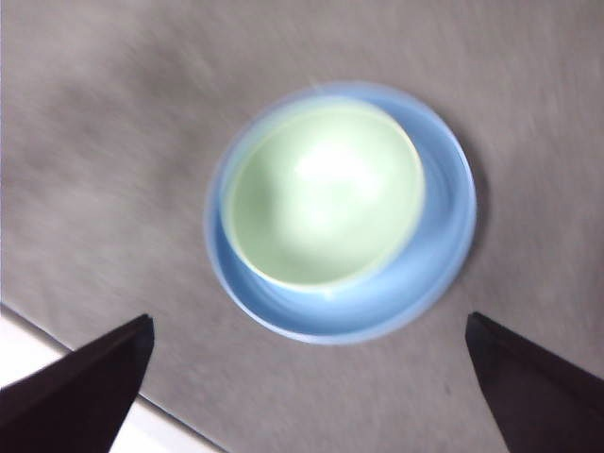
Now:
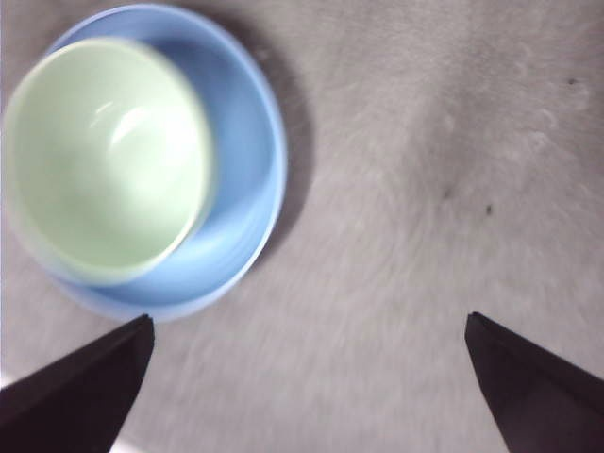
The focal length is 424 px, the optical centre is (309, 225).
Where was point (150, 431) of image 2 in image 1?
[180, 389]
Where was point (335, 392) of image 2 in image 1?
[355, 340]
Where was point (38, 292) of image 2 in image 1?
[105, 265]
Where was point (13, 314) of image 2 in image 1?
[77, 285]
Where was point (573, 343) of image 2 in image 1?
[561, 286]
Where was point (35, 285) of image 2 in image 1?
[104, 259]
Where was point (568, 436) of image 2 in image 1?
on the gripper
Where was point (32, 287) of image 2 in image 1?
[101, 261]
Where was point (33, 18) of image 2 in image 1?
[148, 70]
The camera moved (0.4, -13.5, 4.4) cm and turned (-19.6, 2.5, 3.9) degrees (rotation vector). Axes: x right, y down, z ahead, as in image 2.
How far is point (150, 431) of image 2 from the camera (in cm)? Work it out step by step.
Match in image 1: (180, 389)
Lens distortion: small
With the camera's turn undone = (180, 389) rotated by (19.6, -2.5, -3.9) degrees = (175, 246)
Parallax in y = 246 - 431 = -185 px
Pixels from centre = 246 - 225 = 21 px
Depth = (focal length · move down - pixels from centre · move ahead) / parallax = (424 · (-13.5) - 21 · 4.4) / (-185) = (-5724 - 92.4) / (-185) = -5816.4 / (-185) = 31.4 cm
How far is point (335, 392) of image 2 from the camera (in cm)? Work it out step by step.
Match in image 1: (355, 340)
Lens distortion: small
With the camera's turn undone = (355, 340) rotated by (19.6, -2.5, -3.9) degrees = (338, 189)
Parallax in y = 189 - 392 = -203 px
Pixels from centre = 189 - 225 = -36 px
Depth = (focal length · move down - pixels from centre · move ahead) / parallax = (424 · (-13.5) - (-36) · 4.4) / (-203) = (-5724 - (-158.4)) / (-203) = -5565.6 / (-203) = 27.4 cm
